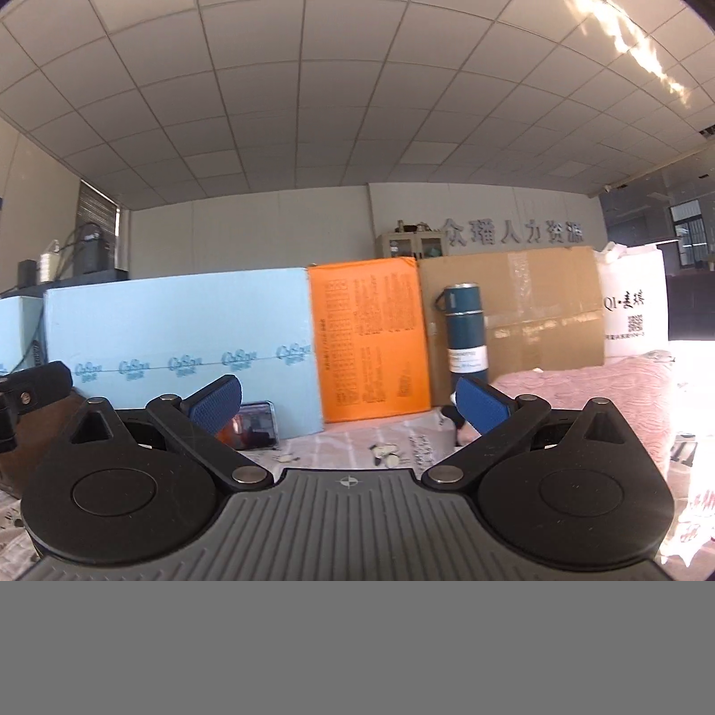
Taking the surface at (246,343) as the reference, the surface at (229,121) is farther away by 1980 millimeters.
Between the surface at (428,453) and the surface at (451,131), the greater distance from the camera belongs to the surface at (451,131).
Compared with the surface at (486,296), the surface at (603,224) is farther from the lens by 4187 millimeters.
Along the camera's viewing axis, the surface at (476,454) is 63 millimeters out.
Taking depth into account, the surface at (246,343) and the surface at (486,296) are 431 millimeters apart.
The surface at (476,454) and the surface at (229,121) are 3054 millimeters apart.
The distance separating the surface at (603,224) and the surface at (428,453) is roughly 6662 millimeters.
